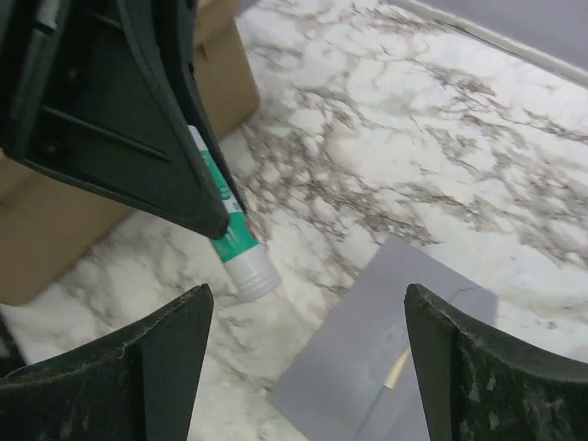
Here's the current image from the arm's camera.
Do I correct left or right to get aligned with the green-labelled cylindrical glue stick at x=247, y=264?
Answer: left
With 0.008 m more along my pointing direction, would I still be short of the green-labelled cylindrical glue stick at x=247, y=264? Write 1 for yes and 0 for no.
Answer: 1
